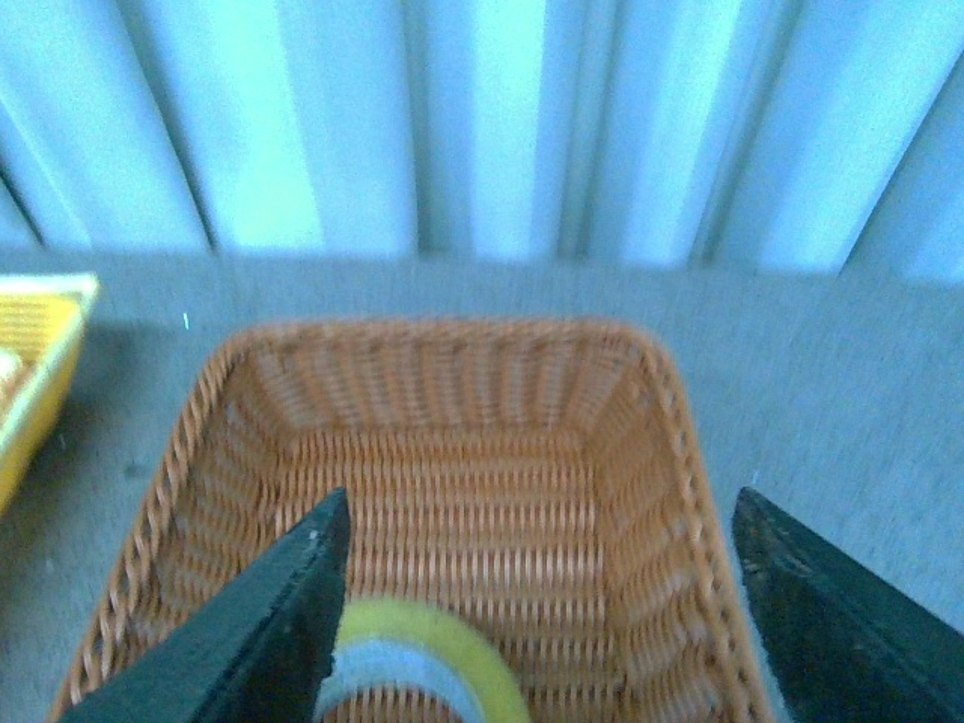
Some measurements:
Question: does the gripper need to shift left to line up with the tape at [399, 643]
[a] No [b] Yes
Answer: [b]

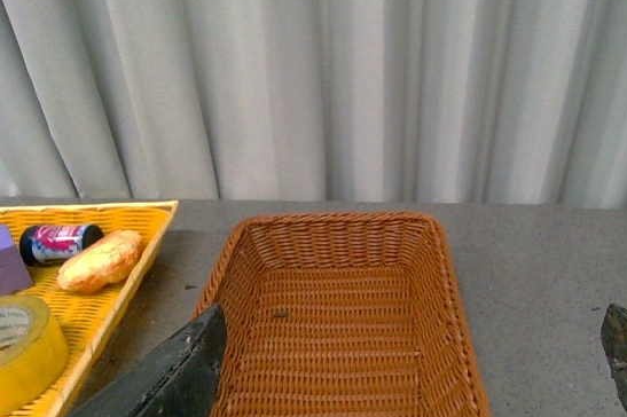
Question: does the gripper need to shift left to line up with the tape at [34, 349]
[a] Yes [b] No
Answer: [a]

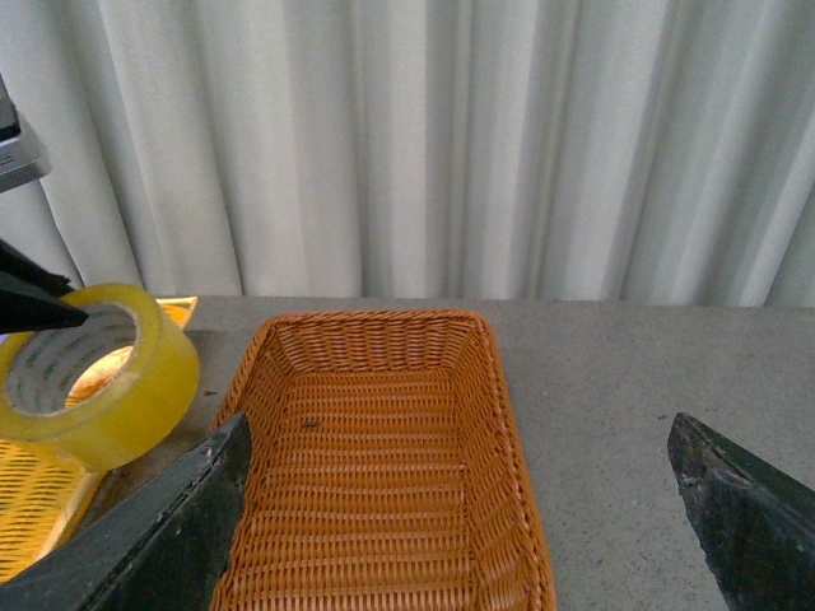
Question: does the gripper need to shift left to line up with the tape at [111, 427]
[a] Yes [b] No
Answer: [a]

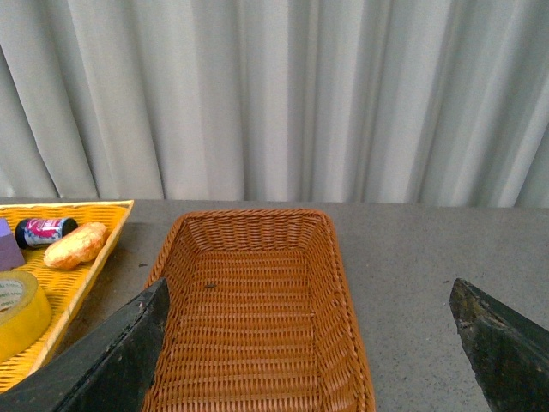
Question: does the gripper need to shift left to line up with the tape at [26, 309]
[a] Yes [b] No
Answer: [a]

